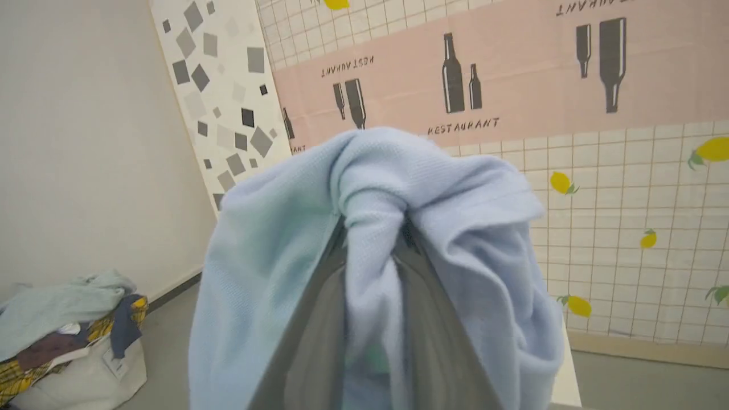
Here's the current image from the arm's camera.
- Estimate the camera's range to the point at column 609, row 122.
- about 58.5 cm
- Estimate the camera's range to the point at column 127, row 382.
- about 89.8 cm
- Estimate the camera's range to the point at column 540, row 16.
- about 57.9 cm
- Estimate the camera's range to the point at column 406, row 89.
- about 74.0 cm
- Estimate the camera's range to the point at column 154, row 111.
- about 137.4 cm
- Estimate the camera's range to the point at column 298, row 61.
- about 83.8 cm
